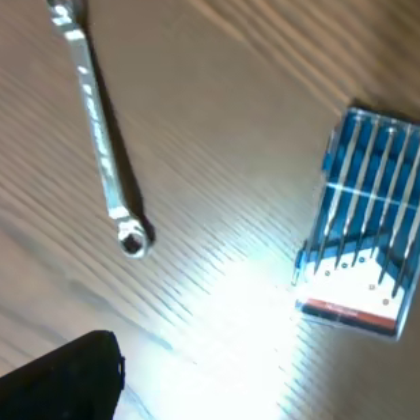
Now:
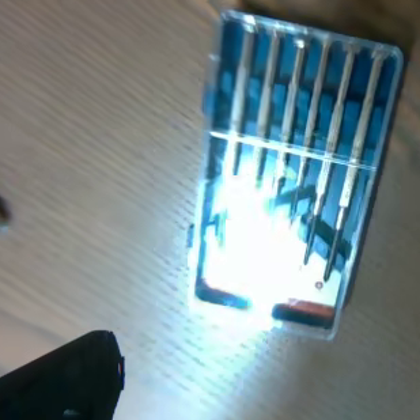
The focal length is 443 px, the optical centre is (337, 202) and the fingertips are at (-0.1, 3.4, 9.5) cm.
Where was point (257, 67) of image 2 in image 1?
[361, 143]
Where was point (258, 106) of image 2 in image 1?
[359, 169]
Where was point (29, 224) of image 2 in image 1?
[168, 247]
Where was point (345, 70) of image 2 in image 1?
out of view
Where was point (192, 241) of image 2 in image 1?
[300, 262]
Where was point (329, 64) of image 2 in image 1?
[409, 144]
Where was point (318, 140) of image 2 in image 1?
[397, 194]
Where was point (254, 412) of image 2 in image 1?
[320, 414]
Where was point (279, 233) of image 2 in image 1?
[363, 259]
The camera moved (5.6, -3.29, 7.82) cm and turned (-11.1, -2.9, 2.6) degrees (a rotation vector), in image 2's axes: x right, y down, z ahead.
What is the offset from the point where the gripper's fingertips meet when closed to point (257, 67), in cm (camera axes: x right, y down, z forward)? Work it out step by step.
Match in image 1: (361, 143)
Lens distortion: small
Without the rotation = (361, 143) rotated by (11.1, 2.9, -2.6) degrees = (380, 50)
Shift in x = 380 - 257 = 123 px
Pixels from centre = 380 - 337 = 43 px
Depth = (focal length * move right - pixels from centre * move ahead) / shift = (443 * 5.6 - 43 * 7.82) / 123 = (2480.8 - 336.26) / 123 = 2144.54 / 123 = 17.4 cm
Right of the camera = (x - centre x) * depth / focal length = (257 - 337) * 17.4 / 443 = -3.1 cm
Down from the camera = (y - centre y) * depth / focal length = (67 - 202) * 17.4 / 443 = -5.3 cm
From the fingertips = (right, down, depth) - fingertips = (-3.1, -5.3, 17.4) - (-0.1, 3.4, 9.5) = (-3.0, -8.7, 7.9) cm
Is that point where the fingertips would close? no
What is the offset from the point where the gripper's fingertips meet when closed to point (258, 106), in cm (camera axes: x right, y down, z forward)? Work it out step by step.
Match in image 1: (359, 169)
Lens distortion: small
Without the rotation = (359, 169) rotated by (11.1, 2.9, -2.6) degrees = (379, 78)
Shift in x = 379 - 258 = 121 px
Pixels from centre = 379 - 337 = 42 px
Depth = (focal length * move right - pixels from centre * move ahead) / shift = (443 * 5.6 - 42 * 7.82) / 121 = (2480.8 - 328.44) / 121 = 2152.36 / 121 = 17.8 cm
Right of the camera = (x - centre x) * depth / focal length = (258 - 337) * 17.8 / 443 = -3.2 cm
Down from the camera = (y - centre y) * depth / focal length = (106 - 202) * 17.8 / 443 = -3.9 cm
From the fingertips = (right, down, depth) - fingertips = (-3.2, -3.9, 17.8) - (-0.1, 3.4, 9.5) = (-3.1, -7.3, 8.3) cm
Is that point where the fingertips would close? no
